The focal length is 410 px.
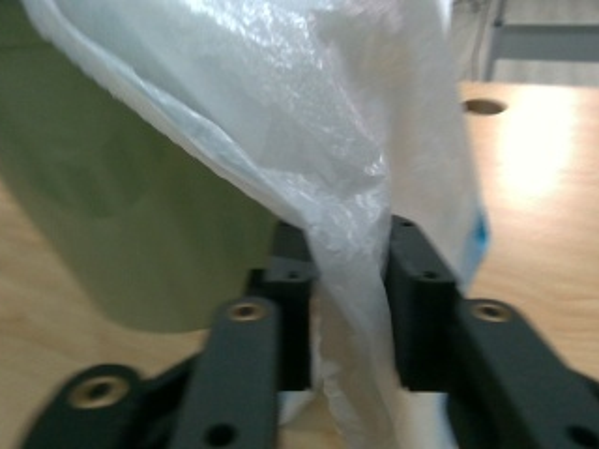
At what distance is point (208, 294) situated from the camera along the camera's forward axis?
0.222 metres

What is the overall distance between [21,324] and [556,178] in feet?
1.352

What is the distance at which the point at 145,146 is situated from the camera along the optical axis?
0.163m

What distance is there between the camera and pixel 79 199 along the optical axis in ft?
0.576

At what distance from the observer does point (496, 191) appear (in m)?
0.328

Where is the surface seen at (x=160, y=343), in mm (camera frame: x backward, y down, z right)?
(-239, 69, -81)

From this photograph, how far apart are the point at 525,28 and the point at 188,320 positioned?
1875 millimetres

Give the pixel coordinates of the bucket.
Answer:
(100, 188)

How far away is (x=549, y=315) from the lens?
0.749ft

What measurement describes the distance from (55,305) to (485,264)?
28.6 cm

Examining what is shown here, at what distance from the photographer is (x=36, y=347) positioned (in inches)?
9.69

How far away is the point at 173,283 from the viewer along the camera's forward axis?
213mm

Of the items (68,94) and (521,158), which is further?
(521,158)

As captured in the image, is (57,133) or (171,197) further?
(171,197)

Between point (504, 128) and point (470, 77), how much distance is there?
2.126 metres

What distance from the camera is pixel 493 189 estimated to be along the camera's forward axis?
33.0cm

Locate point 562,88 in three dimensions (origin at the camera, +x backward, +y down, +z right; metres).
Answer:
(-0.486, -0.166, 0.321)

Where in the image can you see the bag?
[352, 188]

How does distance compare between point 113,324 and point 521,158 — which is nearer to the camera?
point 113,324
